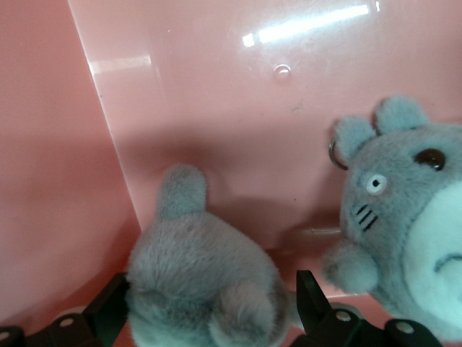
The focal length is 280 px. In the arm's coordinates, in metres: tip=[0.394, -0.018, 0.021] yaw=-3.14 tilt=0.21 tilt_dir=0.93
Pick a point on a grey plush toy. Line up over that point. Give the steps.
Grey plush toy: pixel (207, 288)
Where the gripper would land: (214, 276)
Error right in the picture ≈ 0.004 m
Error up in the picture ≈ 0.019 m (as if seen from straight overhead; perspective puts the point's pixel below the landing spot)
Picture right, in the arm's axes = (cos(yaw), sin(yaw)) = (cos(-3.14), sin(-3.14)) = (-1.000, -0.002)
Picture up, in the arm's axes = (-sin(yaw), cos(yaw)) = (0.002, -1.000)
Move = error right * picture right + error up * picture up = 0.004 * (-1.000, -0.002) + 0.019 * (0.002, -1.000) = (-0.004, -0.019) m
Target = tip + move = (0.394, -0.018) + (-0.004, -0.019) = (0.390, -0.037) m
Distance to move = sqrt((-0.004)^2 + (-0.019)^2) = 0.019 m
Lined up before moving (within 0.02 m)? 0.019 < 0.02, so yes
